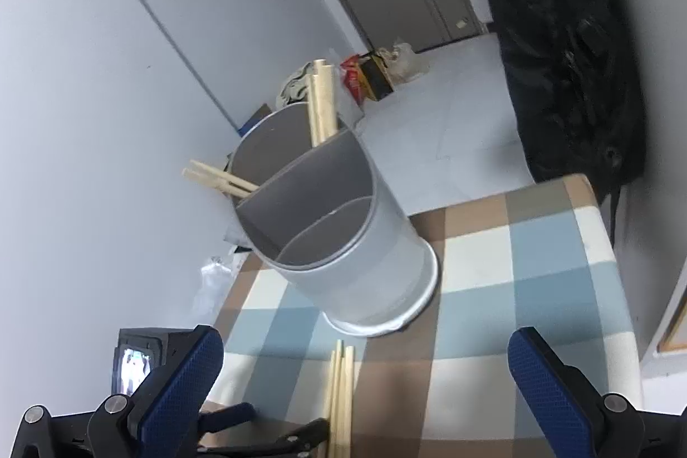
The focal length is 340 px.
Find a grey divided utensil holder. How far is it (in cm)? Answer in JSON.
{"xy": [328, 228], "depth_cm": 24.0}
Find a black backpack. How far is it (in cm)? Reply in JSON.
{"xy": [557, 11], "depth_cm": 22.8}
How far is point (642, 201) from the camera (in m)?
0.371
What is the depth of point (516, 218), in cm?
29.8
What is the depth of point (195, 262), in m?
1.125
